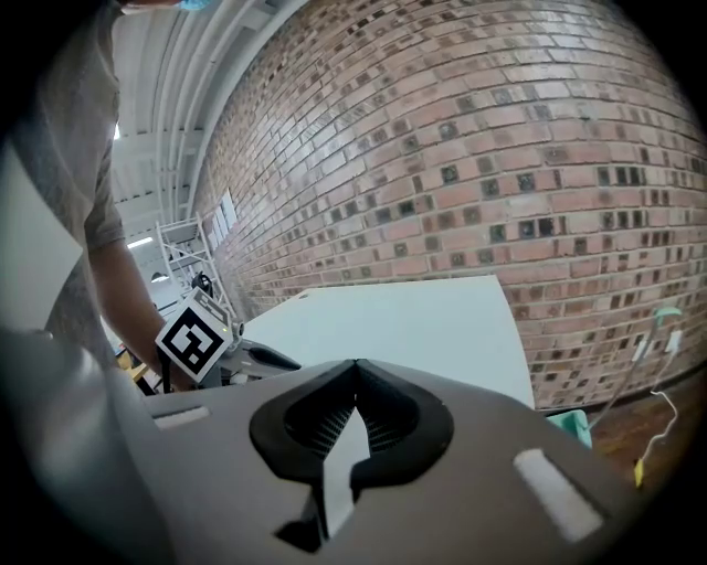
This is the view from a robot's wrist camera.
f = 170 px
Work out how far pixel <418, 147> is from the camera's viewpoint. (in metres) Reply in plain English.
Maybe 0.376 metres.
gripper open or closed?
Looks closed
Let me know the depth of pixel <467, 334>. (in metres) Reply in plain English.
Somewhere near 0.228 metres.
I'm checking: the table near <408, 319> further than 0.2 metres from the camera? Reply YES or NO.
YES
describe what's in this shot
A fisheye view over a gripper with black fingers shows a white table against a brick wall, with a person at the left beside a device carrying a black-and-white square marker.
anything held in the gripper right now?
No, I can't see any object held in the gripper.
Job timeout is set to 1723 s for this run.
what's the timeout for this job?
1723 s
